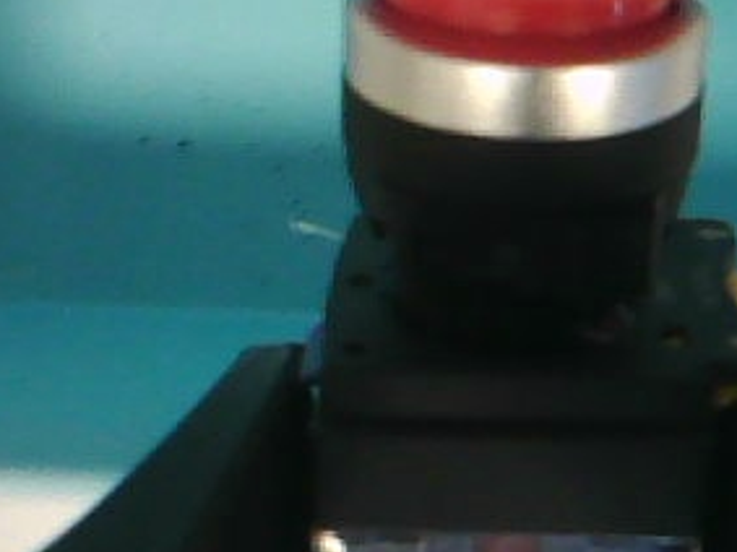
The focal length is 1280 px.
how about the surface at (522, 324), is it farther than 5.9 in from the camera no
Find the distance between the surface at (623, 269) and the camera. approx. 10.2 cm
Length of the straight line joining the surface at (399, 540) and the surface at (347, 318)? approx. 1.8 cm
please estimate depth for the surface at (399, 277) approx. 10.6 cm
